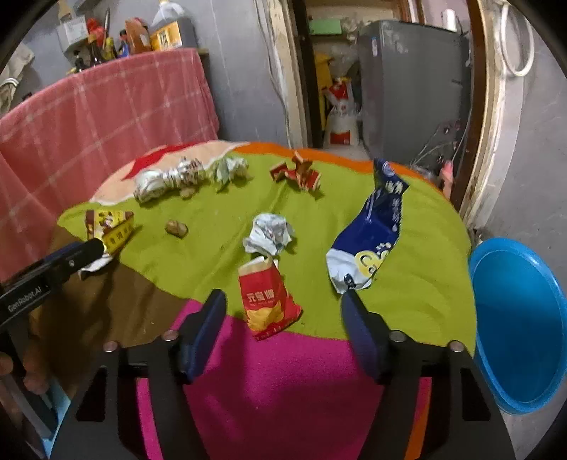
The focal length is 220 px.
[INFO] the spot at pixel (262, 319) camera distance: 118 mm
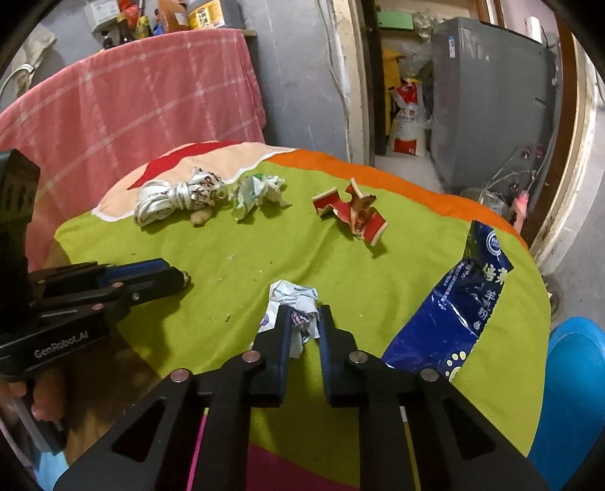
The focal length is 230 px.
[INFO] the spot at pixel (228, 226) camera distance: 191 mm
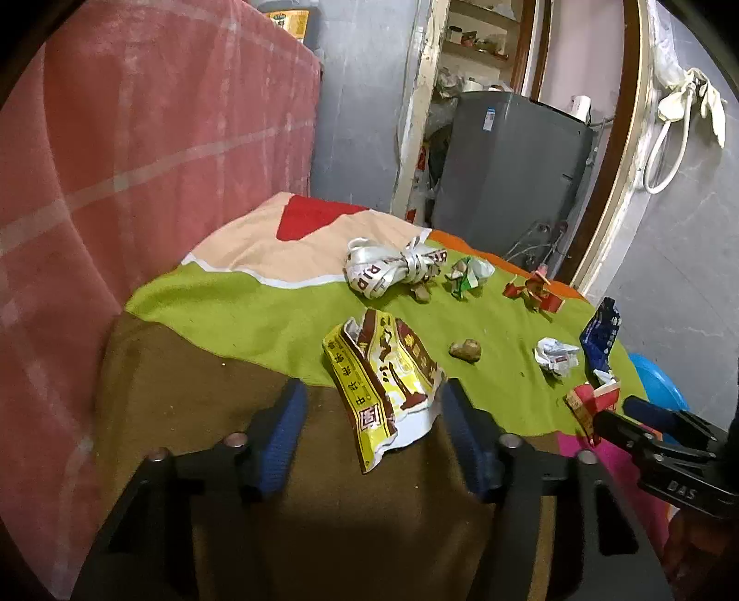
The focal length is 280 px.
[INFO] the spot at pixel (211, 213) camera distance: 189 mm
